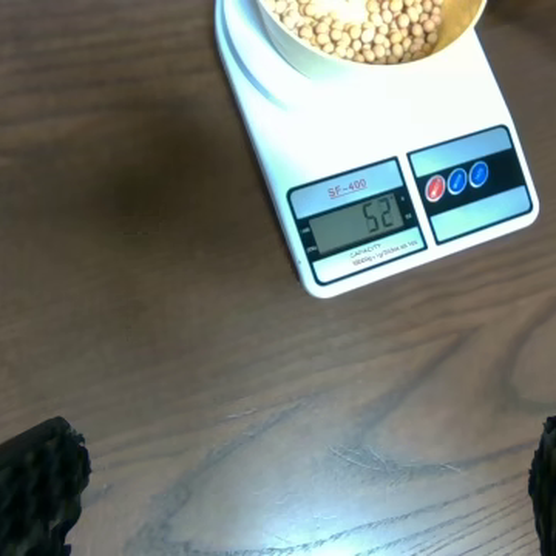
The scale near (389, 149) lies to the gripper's right.
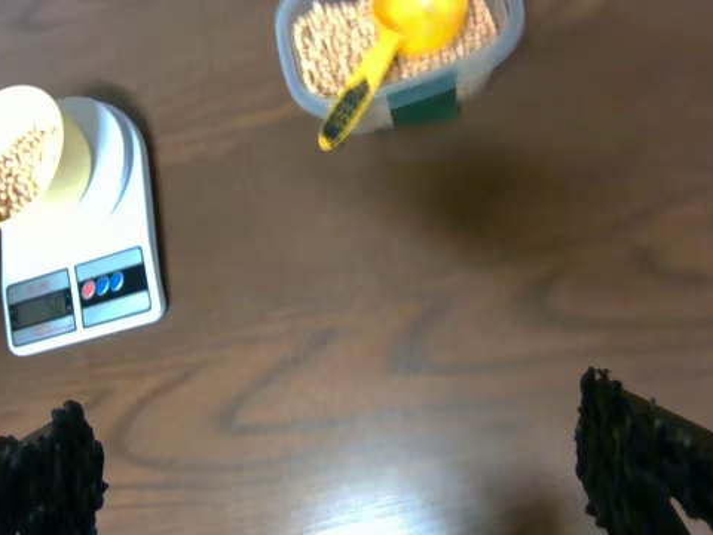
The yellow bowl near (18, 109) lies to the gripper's left.
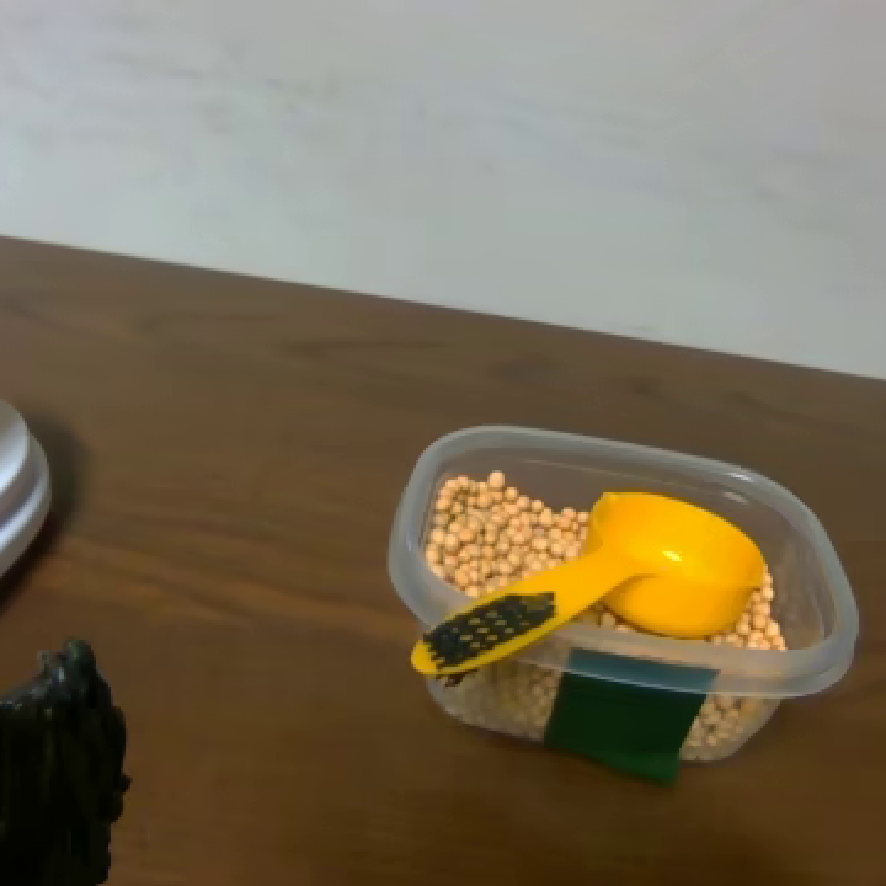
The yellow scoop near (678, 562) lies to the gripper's right.
